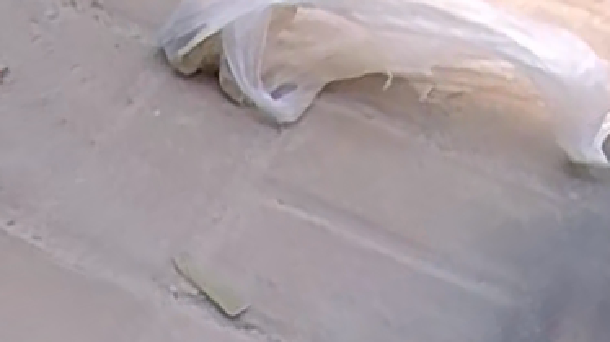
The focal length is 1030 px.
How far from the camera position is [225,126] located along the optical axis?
0.773 meters

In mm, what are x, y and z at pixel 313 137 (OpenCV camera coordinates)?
(6, -25, 769)

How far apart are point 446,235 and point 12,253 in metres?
0.297

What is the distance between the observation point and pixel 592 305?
0.703 m

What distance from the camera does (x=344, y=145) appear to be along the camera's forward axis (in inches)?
30.19

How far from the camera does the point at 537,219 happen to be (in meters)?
0.754

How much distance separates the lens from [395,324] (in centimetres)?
67.0

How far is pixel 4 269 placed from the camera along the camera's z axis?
0.670 meters

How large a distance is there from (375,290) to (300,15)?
0.209 m

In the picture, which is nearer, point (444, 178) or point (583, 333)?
point (583, 333)

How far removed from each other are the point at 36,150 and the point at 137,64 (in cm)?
11.4

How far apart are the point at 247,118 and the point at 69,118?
134 millimetres

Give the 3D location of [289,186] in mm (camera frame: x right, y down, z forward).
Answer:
(-12, 11, 738)

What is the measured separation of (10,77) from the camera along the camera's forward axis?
78.2 centimetres

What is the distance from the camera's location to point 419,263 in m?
0.707

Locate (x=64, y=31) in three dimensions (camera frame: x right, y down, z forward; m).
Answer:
(-0.196, -0.114, 0.825)

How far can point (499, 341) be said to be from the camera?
67.2cm

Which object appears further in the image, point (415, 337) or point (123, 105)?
point (123, 105)

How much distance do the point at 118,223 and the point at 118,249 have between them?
0.068ft

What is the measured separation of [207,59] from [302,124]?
3.41 inches
